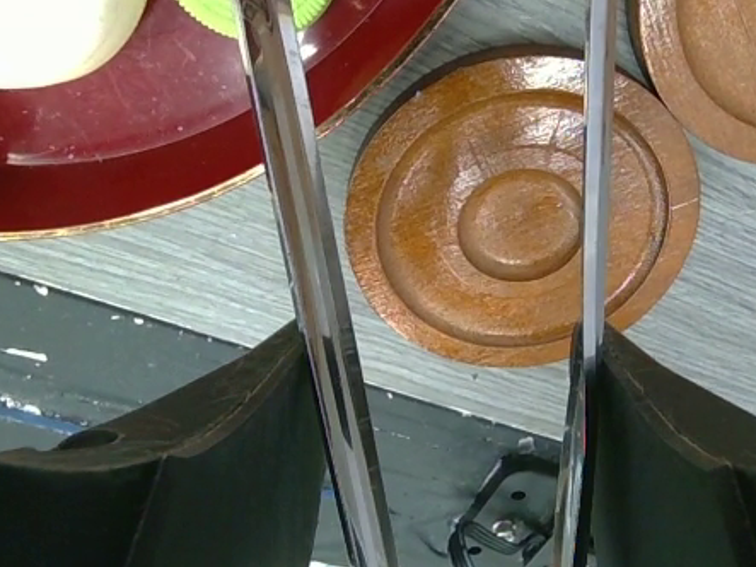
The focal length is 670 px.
From the point of view of a person staring straight into this camera, is the white donut @ x=45, y=19 toward their right or left?
right
To reach the white donut @ x=45, y=19 from the image centre, should the gripper move towards or away from the image's left edge?
towards
